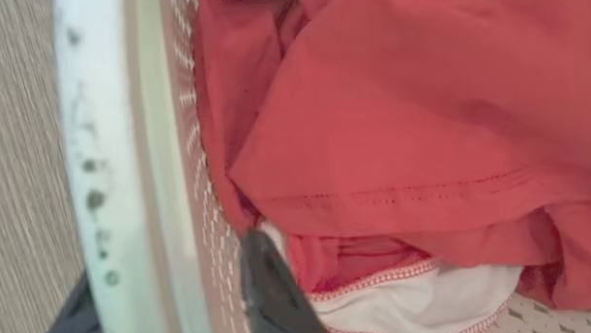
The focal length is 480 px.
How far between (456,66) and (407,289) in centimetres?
9.2

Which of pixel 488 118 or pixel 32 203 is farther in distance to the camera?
pixel 32 203

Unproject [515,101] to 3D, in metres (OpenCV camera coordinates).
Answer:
(0.065, -0.020, 0.157)

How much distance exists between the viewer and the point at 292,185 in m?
0.169

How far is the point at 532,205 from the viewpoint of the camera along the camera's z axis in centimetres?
18.1

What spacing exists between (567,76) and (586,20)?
0.147 ft

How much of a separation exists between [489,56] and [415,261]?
0.086 m

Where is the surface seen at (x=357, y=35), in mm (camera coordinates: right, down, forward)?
(18, -39, 148)

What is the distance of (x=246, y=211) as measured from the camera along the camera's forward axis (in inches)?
7.01

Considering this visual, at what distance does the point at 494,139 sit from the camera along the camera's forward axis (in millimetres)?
172

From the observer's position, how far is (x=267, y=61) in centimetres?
18.6

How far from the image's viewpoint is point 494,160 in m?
0.175

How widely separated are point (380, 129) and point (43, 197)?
162mm

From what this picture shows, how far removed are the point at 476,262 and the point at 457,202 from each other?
3.4 centimetres

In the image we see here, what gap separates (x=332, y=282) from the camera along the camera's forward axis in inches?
7.58

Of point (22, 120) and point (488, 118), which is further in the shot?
point (22, 120)

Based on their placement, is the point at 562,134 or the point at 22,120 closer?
the point at 562,134

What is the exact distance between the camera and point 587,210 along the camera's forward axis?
19.7 cm

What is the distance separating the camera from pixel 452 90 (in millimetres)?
157

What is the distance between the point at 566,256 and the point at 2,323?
0.859 feet

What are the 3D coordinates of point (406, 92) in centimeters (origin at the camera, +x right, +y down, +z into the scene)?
(3.4, -2.3, 16.0)
